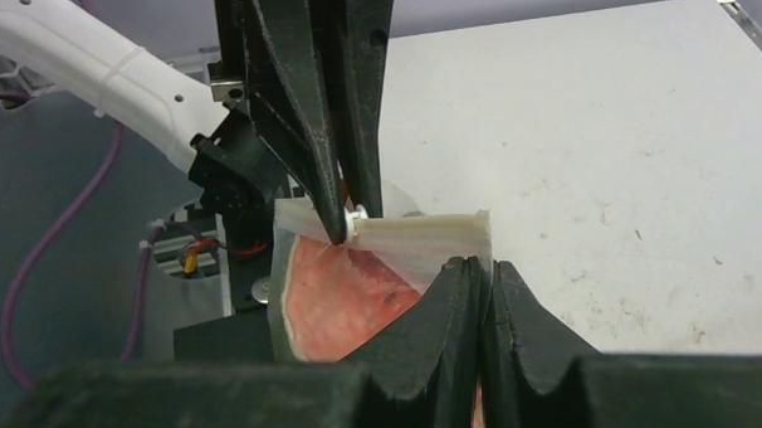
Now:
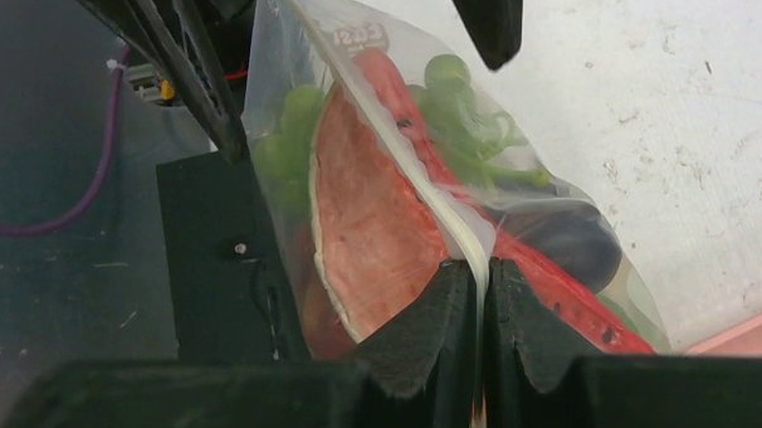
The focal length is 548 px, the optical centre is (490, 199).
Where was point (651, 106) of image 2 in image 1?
[596, 266]
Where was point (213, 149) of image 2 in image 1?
[224, 314]
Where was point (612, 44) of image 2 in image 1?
[561, 219]
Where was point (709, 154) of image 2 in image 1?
[647, 303]
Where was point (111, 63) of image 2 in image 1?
[142, 244]
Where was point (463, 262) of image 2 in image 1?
moved
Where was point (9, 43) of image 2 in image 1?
[52, 229]
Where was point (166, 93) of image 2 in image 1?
[189, 266]
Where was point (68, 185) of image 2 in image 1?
[90, 351]
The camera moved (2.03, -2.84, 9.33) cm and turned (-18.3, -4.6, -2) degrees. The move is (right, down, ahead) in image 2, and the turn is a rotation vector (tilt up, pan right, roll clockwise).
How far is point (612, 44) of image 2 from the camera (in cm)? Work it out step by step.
In image 1: (561, 219)
Lens distortion: small
Corrected for the turn = (561, 219) rotated by (18.3, 4.6, 2) degrees = (613, 42)
Parallax in y = 42 - 44 = -2 px, too small to triangulate
Estimated depth ≈ 49.8 cm
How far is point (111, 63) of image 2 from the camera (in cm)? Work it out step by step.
In image 1: (142, 244)
Lens distortion: small
Corrected for the turn = (142, 244) rotated by (18.3, 4.6, 2) degrees = (194, 57)
Parallax in x = 194 - 111 = 83 px
Pixels from centre = 194 - 490 = -296 px
Depth = (focal length · move right - pixels from centre · move ahead) / parallax = (548 · 2.03 - (-296) · 9.33) / 83 = (1112.44 - (-2761.68)) / 83 = 3874.12 / 83 = 46.7 cm
